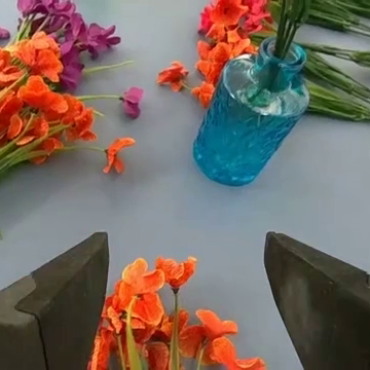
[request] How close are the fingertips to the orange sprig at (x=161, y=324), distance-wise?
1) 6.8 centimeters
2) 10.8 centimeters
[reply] 2
